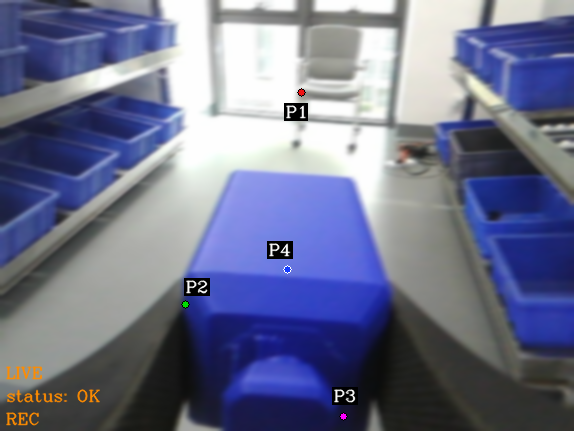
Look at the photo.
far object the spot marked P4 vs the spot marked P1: spot marked P1
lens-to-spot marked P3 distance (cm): 9.2
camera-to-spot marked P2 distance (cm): 9.9
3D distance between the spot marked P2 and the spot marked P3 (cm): 4.1
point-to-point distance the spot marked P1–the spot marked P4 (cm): 346.7
